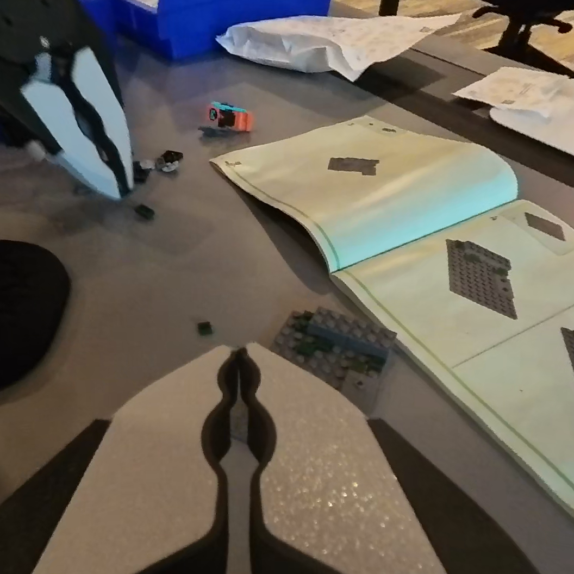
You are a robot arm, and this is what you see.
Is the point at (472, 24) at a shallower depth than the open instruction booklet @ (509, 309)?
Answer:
No.
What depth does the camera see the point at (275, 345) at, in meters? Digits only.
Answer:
0.256
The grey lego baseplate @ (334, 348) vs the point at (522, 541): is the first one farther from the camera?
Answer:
Yes.
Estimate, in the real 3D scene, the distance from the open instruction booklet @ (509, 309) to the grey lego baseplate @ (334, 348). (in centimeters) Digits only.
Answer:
11.5
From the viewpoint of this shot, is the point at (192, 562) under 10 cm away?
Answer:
Yes.
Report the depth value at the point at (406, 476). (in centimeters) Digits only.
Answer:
7.9
